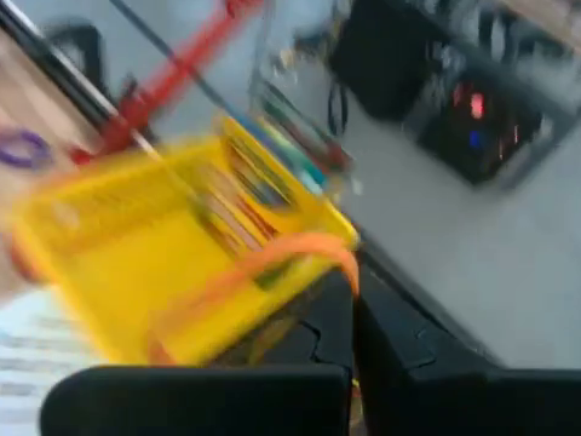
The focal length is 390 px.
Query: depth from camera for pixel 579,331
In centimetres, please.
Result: 173.9 centimetres.
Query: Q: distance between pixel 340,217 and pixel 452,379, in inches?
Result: 8.2 inches.
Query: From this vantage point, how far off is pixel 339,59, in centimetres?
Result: 240.9 centimetres.
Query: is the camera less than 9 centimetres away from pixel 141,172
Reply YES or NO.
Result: NO.
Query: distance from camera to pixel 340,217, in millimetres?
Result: 251 millimetres.
